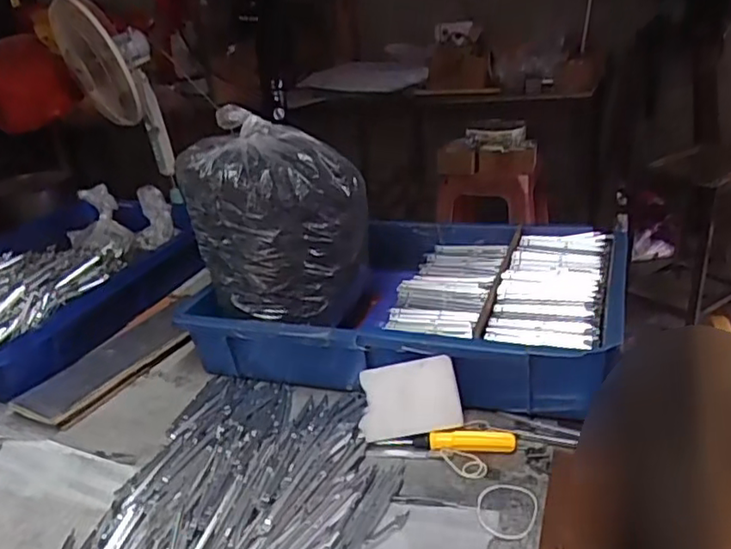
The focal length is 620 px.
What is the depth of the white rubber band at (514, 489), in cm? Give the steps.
Endpoints: (476, 511), (538, 511)
True size ≈ 4.6 cm
Size in the image = 538 − 476 = 62 px
Depth = focal length × true size ÷ size in the image = 620 × 4.6 ÷ 62 = 46.0 cm
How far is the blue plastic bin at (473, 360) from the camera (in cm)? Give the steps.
Endpoints: (184, 305), (625, 337)
True size ≈ 48.2 cm
Size in the image = √((625 − 184)² + (337 − 305)²) = 442 px
Depth = focal length × true size ÷ size in the image = 620 × 48.2 ÷ 442 = 67.6 cm
